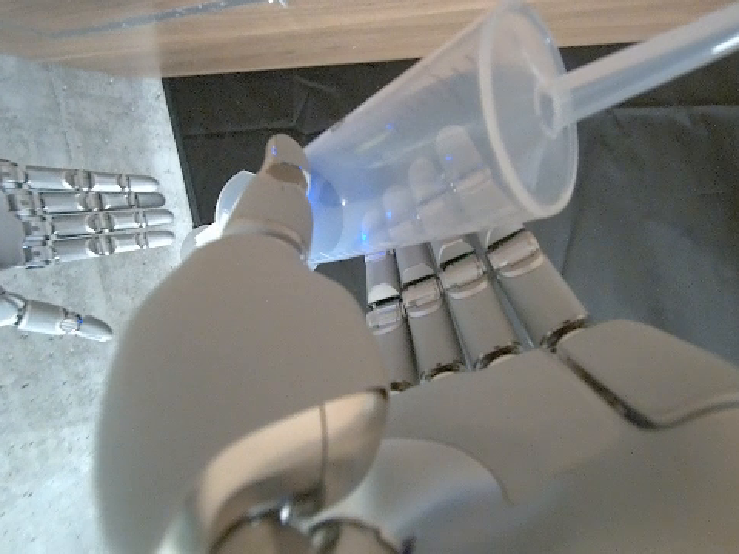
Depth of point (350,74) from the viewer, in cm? approx. 61.7 cm
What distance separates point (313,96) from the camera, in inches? approx. 26.3 in
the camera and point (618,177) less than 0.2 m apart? nope
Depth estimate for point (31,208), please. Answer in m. approx. 0.320 m
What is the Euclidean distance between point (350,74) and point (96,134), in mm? approx. 584 mm
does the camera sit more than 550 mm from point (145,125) yep
